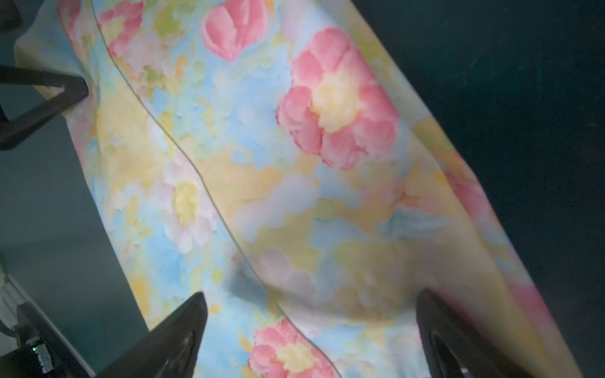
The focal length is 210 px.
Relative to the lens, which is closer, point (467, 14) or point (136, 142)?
point (467, 14)

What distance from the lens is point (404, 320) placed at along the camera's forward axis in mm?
100

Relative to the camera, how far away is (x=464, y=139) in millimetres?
88

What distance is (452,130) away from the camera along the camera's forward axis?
0.089 meters

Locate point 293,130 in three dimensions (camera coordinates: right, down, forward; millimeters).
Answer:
(-7, -21, 91)

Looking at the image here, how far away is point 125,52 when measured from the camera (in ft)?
0.402

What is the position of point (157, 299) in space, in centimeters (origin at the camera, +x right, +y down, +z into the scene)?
(-10.2, 7.2, 14.2)

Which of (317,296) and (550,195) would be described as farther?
(317,296)

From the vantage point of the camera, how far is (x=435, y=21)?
0.289 ft

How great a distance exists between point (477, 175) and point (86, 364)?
1.496 ft

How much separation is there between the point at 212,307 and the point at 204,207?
0.197ft

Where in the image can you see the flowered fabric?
(295, 196)

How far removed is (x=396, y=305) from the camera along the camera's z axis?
10.0 cm

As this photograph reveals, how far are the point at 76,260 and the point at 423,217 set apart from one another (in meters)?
0.371

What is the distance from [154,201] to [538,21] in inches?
7.69

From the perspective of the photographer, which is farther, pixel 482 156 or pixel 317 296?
pixel 317 296

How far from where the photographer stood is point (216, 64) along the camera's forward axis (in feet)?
0.322

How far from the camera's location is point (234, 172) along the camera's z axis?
0.104 metres
